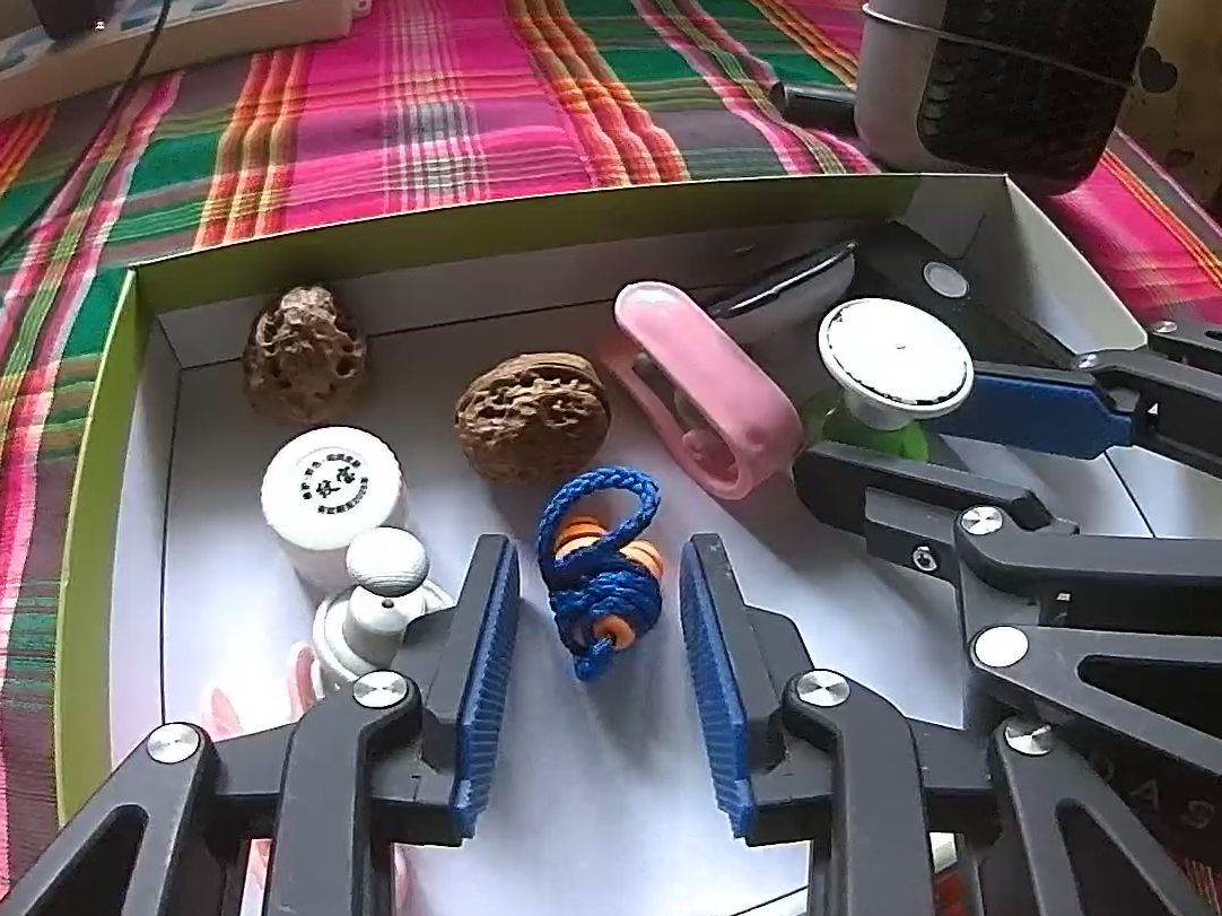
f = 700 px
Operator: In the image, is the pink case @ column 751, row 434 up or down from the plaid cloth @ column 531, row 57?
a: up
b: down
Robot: b
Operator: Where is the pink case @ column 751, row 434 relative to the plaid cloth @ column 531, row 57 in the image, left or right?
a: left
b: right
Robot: b
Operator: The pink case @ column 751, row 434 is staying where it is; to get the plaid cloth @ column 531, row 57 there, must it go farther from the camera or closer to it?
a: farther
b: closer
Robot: b
